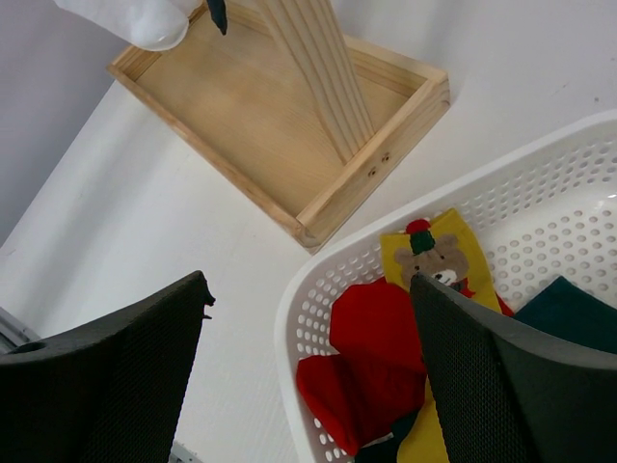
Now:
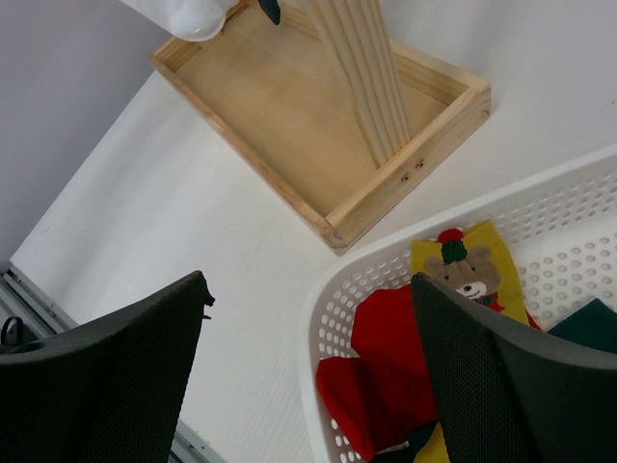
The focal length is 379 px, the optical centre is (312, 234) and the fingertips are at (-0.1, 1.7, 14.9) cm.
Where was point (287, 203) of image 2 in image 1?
[257, 205]
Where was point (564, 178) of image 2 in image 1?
[523, 162]
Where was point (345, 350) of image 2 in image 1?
[325, 348]
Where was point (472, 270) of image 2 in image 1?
[441, 258]
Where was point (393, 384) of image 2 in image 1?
[374, 377]
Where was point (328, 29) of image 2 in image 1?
[280, 30]
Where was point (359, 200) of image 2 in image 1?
[328, 197]
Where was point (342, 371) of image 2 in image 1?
[322, 369]
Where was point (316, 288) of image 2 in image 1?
[291, 289]
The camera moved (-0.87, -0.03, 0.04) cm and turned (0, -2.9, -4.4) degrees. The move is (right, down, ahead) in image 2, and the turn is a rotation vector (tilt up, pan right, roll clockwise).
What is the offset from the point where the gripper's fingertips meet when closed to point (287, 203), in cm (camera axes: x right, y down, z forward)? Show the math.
In image 1: (257, 205)
Lens distortion: small
With the camera's turn undone = (257, 205) rotated by (0, 2.9, 4.4) degrees = (279, 202)
Parallax in x = 279 - 287 = -8 px, too small to triangulate
Depth ~ 40.6 cm
Right of the camera = (x - centre x) * depth / focal length = (287 - 312) * 40.6 / 379 = -2.7 cm
Down from the camera = (y - centre y) * depth / focal length = (203 - 234) * 40.6 / 379 = -3.3 cm
From the fingertips = (right, down, depth) - fingertips = (-2.7, -3.3, 40.6) - (-0.1, 1.7, 14.9) = (-2.6, -5.0, 25.7) cm
Between the fingers? no
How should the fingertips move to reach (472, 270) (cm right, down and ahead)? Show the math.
In image 1: (441, 258)
Lens distortion: small
With the camera's turn undone = (441, 258) rotated by (0, 2.9, 4.4) degrees = (460, 269)
Parallax in x = 460 - 472 = -12 px
Pixels from centre = 460 - 312 = 148 px
Depth = (focal length * move right - pixels from centre * move ahead) / parallax = (379 * (-0.87) - 148 * 0.04) / (-12) = (-329.73 - 5.92) / (-12) = -335.65 / (-12) = 28.0 cm
Right of the camera = (x - centre x) * depth / focal length = (472 - 312) * 28.0 / 379 = 11.8 cm
Down from the camera = (y - centre y) * depth / focal length = (270 - 234) * 28.0 / 379 = 2.7 cm
From the fingertips = (right, down, depth) - fingertips = (11.8, 2.7, 28.0) - (-0.1, 1.7, 14.9) = (11.9, 1.0, 13.1) cm
Between the fingers? no
